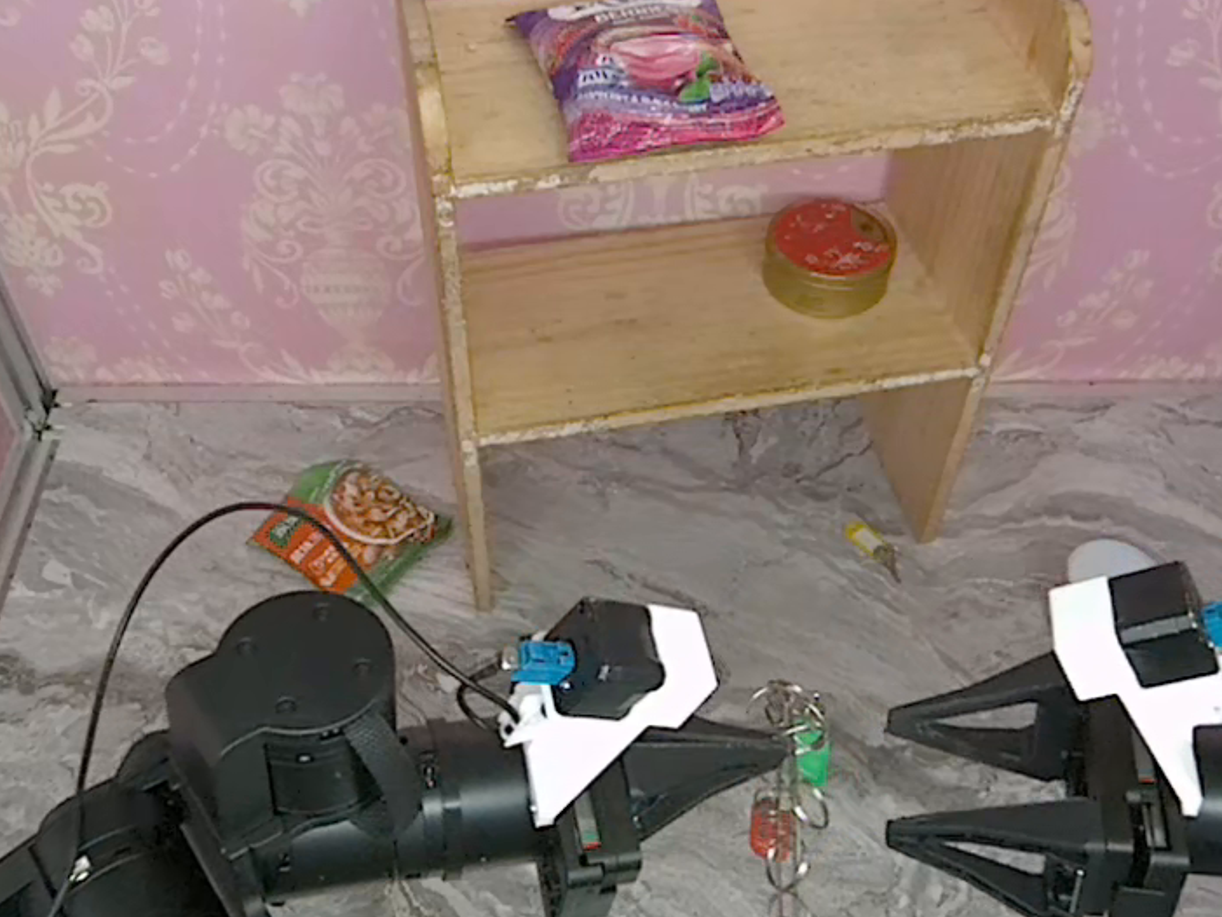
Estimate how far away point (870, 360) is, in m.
0.96
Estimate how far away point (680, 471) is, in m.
1.18
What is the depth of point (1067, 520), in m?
1.14
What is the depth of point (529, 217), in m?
1.13
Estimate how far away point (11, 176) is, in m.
1.09
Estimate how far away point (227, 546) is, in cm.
112.0
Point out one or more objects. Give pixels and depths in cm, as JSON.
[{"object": "wooden two-tier shelf", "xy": [834, 185], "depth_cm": 108.9}, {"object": "round red-lid tin", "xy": [830, 260], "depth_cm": 98.0}, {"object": "purple snack bag", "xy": [656, 70], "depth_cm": 77.2}]
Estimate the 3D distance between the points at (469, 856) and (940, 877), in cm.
55.7
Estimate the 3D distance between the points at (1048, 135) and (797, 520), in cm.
42.3
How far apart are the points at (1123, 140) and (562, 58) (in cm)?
53.8
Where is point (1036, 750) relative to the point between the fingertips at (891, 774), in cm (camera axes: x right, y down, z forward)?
6.4, -0.7, 1.6
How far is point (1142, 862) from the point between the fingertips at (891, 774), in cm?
10.1
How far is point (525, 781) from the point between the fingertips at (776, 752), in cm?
11.1
